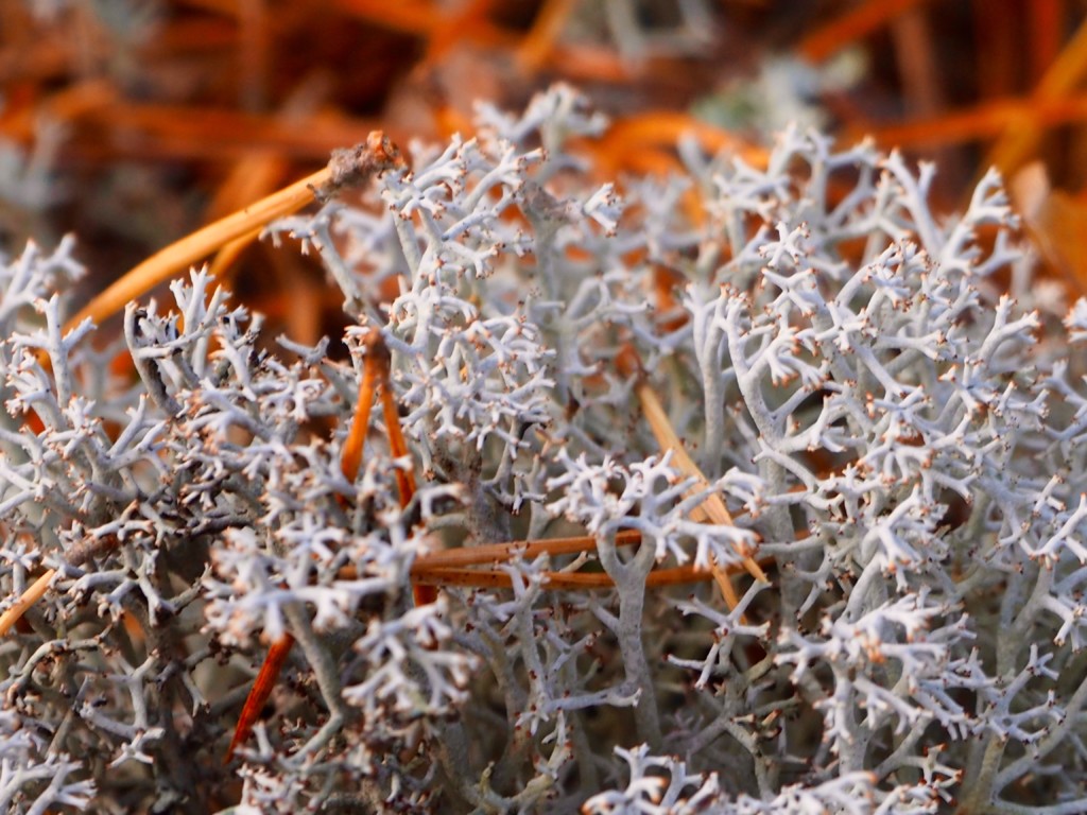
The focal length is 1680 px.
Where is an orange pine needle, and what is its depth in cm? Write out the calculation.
Position in the image: (240, 225)
Edge pixels: (64, 329), (391, 143)
Size in pixels = √((391 − 64)² + (329 − 143)²) = 376 px
Actual size ≈ 2.3 cm
Distance = focal length × actual size / size in pixels = 1680 × 2.3 / 376 = 10.3 cm
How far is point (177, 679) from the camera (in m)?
0.093
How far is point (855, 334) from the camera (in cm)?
9.3
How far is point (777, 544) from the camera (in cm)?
9.3
